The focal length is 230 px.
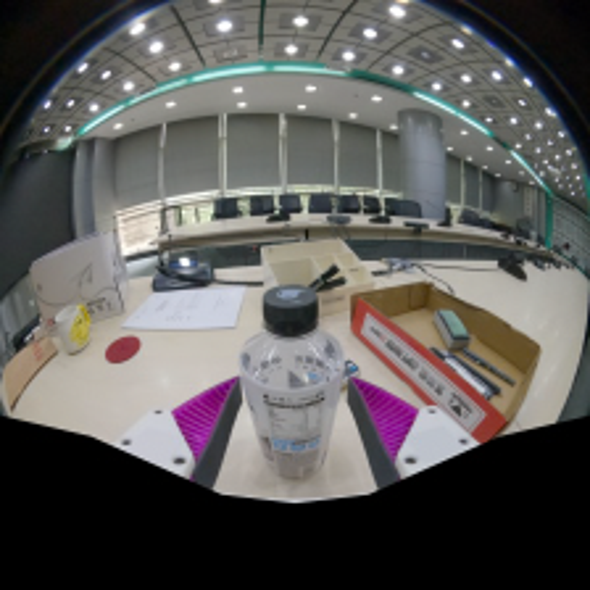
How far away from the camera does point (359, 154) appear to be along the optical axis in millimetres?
5043

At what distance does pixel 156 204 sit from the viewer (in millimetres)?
4035

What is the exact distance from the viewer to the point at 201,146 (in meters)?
3.911

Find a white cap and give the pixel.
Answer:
(72, 330)

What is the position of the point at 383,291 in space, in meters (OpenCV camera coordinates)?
(0.169, -0.005, 0.428)

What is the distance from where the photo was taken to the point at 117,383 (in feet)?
0.882

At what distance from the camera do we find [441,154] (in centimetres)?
320.9

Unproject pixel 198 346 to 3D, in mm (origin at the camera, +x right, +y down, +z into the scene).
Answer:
(-176, 95, 382)

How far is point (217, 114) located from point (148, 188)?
2.224 metres

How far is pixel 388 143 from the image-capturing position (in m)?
5.094

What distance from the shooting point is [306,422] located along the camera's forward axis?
12.8 cm

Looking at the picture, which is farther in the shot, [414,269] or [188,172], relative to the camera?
[188,172]

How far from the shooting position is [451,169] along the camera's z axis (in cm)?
538.4

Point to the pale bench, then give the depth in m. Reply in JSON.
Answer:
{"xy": [212, 356], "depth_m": 0.357}

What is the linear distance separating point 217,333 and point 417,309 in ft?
1.447

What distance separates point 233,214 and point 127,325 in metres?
4.341

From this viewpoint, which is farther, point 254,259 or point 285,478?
point 254,259

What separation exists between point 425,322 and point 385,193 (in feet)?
20.899
